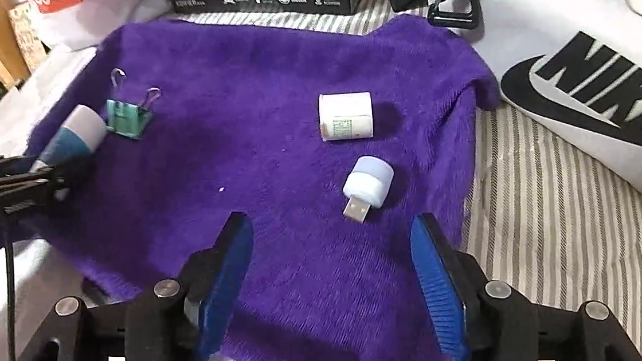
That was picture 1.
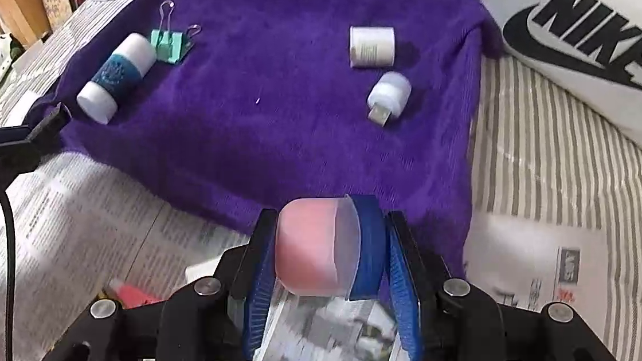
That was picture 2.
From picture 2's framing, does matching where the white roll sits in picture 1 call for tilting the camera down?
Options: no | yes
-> no
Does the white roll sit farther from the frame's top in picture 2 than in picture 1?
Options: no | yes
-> no
